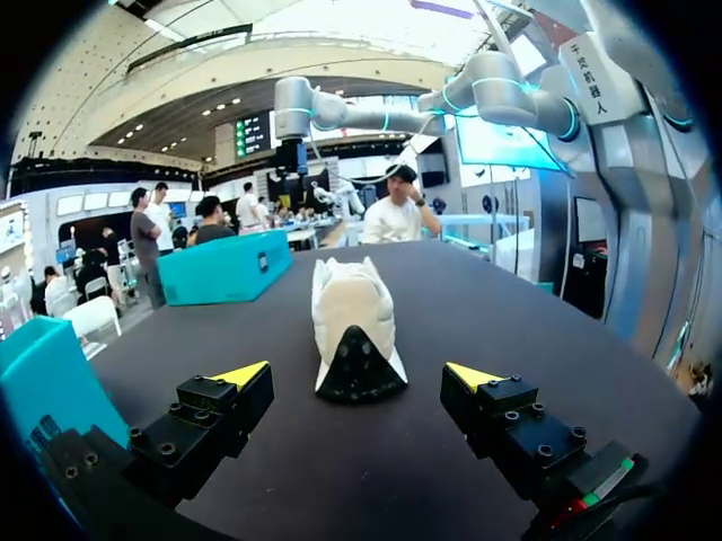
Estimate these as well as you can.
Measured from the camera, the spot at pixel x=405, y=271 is 64.6 centimetres away.
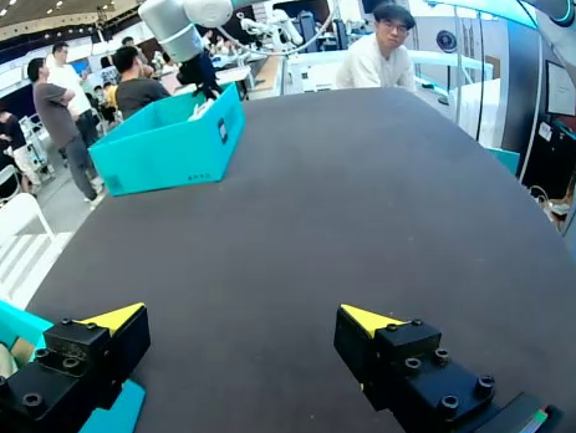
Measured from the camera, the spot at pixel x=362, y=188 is 44.3 centimetres away.
